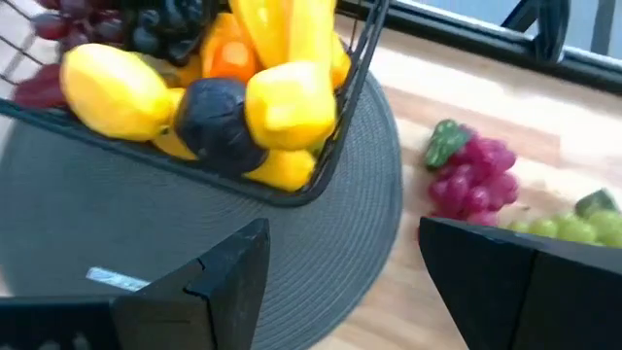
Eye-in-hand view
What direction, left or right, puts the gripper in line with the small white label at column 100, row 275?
Left

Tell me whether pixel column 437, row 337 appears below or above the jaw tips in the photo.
Below

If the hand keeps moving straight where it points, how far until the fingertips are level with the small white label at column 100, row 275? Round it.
12 centimetres

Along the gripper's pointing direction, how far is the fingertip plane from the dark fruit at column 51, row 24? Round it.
15 centimetres

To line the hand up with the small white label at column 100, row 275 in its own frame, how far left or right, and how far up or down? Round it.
Left by 20 centimetres, then down by 12 centimetres

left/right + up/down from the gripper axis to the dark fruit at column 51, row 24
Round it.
Left by 20 centimetres, then up by 8 centimetres

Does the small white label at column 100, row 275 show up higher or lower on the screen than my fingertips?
Lower

